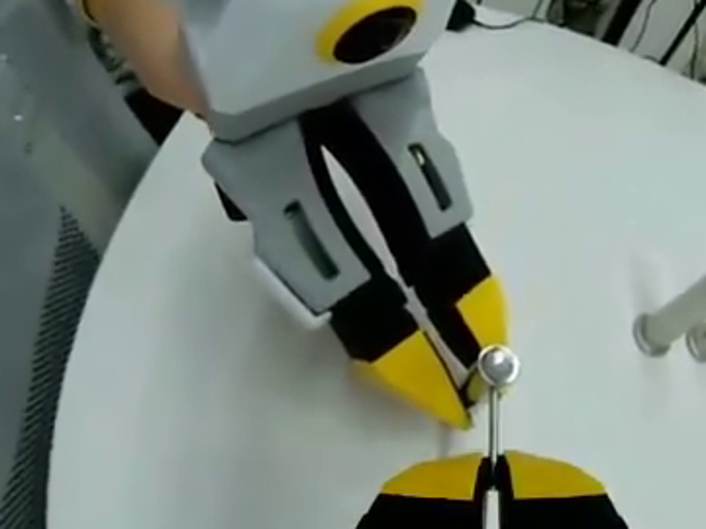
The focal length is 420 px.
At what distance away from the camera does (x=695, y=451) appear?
147 mm

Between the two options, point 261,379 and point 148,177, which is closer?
point 261,379

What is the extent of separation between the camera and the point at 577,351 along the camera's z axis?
0.182 metres

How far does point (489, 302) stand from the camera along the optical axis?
5.60 inches

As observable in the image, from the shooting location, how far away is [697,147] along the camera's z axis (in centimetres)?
27.9

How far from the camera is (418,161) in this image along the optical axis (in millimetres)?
143

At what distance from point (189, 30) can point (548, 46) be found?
0.378m

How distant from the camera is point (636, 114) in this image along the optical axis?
294 millimetres

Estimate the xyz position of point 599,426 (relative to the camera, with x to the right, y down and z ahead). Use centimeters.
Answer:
(11.2, 7.9, 16.1)

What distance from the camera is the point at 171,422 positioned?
0.549ft

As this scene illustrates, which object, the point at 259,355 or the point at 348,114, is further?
the point at 259,355

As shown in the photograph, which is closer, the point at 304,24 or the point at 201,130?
the point at 304,24

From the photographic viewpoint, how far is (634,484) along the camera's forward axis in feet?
0.471

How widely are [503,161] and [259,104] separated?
0.629 feet

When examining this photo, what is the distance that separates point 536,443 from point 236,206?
0.509 feet

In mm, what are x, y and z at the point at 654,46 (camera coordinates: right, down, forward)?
(1310, -1071, 1367)

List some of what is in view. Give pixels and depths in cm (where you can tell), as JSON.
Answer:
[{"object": "thin cotter pin", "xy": [493, 424]}, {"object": "held metal pin", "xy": [501, 367], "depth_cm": 11.6}]

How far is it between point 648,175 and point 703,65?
282.1 cm
